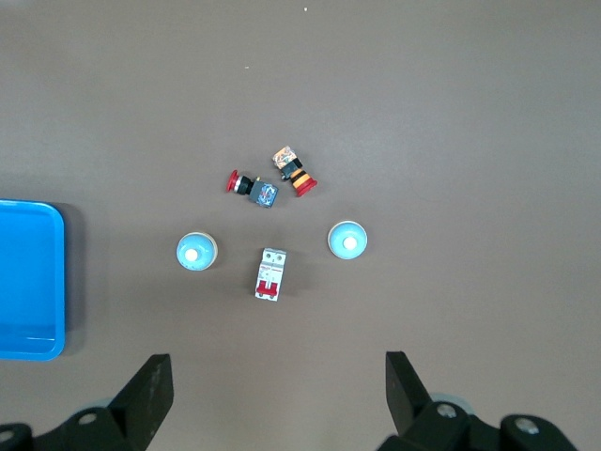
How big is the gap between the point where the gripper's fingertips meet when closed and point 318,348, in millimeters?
494

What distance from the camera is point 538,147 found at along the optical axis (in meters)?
0.593

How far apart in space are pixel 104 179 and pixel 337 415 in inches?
22.49

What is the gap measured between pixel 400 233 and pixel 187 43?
0.460m

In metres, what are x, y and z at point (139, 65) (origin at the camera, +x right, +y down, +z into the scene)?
(-0.259, -0.257, 0.572)

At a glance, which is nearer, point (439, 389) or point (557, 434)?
point (557, 434)

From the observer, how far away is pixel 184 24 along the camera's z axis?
1.857 feet

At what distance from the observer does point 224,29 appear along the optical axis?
567mm

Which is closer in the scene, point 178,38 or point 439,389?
point 178,38

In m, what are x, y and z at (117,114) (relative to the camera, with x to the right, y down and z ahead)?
(-0.298, -0.182, 0.581)

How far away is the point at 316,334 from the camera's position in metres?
0.629

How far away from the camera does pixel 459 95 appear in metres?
0.582

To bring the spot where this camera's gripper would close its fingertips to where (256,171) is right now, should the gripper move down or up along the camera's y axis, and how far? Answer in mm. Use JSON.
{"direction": "up", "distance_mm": 150}

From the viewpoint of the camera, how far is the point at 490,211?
0.606m

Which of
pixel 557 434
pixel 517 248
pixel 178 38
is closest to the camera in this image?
pixel 557 434

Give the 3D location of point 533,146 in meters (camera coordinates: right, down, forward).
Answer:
(0.381, -0.133, 0.593)

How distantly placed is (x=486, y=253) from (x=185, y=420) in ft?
1.985

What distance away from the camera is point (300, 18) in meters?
0.566

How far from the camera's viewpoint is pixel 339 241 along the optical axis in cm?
57.6

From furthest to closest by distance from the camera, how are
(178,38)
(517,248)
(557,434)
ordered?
(517,248), (178,38), (557,434)

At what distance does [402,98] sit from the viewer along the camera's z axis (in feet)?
1.910

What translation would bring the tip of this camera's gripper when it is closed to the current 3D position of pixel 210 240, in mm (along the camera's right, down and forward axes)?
(-138, -39, 424)

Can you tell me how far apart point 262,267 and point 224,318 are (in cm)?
13.8

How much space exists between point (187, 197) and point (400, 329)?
426mm

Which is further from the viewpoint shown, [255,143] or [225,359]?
[225,359]

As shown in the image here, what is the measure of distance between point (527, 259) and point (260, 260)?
0.455m

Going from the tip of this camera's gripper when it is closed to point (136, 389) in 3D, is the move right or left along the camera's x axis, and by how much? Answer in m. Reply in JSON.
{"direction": "left", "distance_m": 0.044}
